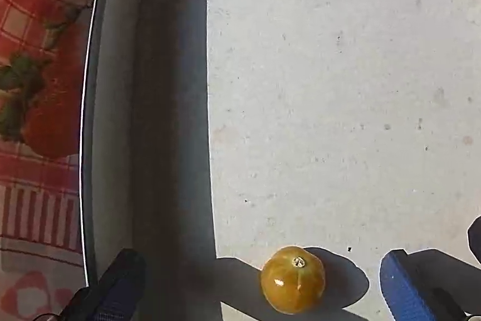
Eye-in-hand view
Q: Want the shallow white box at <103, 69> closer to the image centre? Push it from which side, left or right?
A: Left.
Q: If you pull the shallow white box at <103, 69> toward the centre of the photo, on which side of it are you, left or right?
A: Right.
